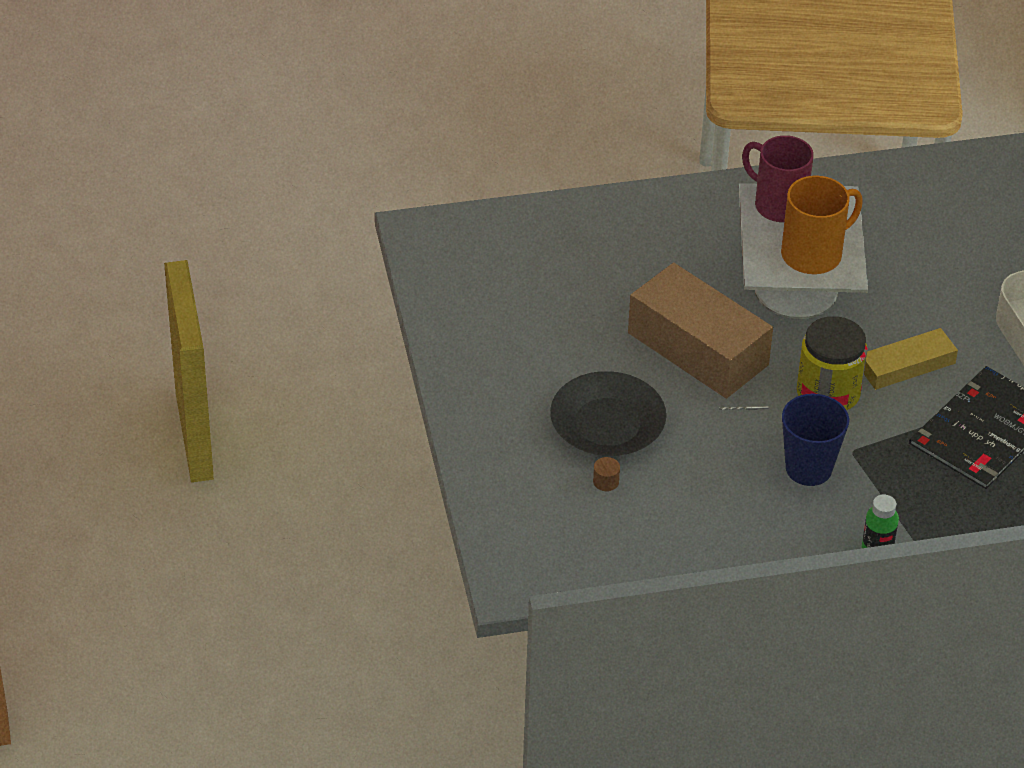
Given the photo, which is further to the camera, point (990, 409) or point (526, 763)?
point (990, 409)

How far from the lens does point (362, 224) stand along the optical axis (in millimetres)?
5649

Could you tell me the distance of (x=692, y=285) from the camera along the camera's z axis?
13.898ft

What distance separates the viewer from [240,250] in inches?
220.27

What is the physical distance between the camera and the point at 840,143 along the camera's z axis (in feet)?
19.135

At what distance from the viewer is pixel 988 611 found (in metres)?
3.519

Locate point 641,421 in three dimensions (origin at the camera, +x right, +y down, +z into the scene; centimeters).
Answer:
(17.8, 5.1, 415.3)

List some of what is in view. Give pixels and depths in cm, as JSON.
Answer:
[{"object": "jar", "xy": [833, 360], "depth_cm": 410.0}, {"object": "mug", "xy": [817, 223], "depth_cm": 414.1}]

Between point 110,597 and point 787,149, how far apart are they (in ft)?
4.781

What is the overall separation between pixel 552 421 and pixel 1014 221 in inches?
31.93

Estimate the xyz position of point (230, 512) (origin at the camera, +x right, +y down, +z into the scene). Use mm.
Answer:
(-479, 218, 5149)

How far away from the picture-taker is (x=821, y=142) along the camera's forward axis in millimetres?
5833

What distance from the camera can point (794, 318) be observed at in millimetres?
4301

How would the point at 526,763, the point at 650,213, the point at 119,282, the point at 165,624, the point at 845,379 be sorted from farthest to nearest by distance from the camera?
the point at 119,282
the point at 165,624
the point at 650,213
the point at 845,379
the point at 526,763

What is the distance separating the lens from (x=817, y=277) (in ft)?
13.800

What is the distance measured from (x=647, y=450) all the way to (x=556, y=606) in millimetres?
798

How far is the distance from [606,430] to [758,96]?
4.104ft

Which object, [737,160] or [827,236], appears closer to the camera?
[827,236]
